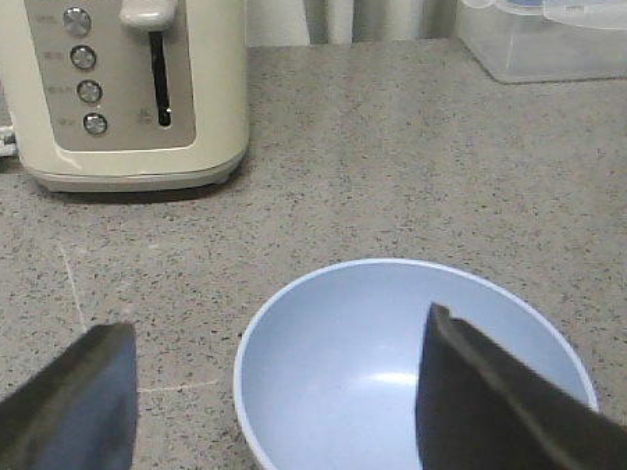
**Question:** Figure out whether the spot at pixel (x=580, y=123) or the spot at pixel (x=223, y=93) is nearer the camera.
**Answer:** spot at pixel (x=223, y=93)

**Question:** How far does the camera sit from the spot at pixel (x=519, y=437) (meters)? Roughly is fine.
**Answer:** 0.08

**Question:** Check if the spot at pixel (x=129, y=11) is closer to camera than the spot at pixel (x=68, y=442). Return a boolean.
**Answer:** False

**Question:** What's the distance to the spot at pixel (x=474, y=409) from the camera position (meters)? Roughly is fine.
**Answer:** 0.10

